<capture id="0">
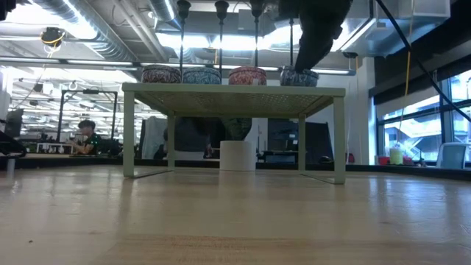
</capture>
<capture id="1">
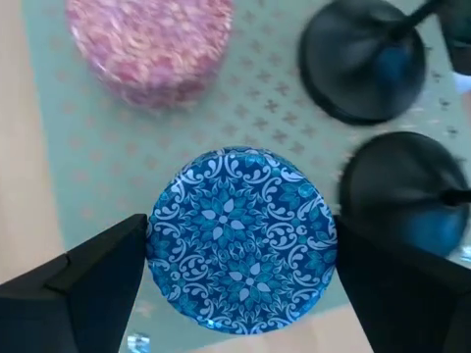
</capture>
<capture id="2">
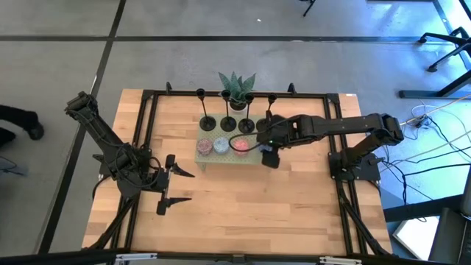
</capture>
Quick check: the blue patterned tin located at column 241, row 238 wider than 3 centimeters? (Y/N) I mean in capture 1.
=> Y
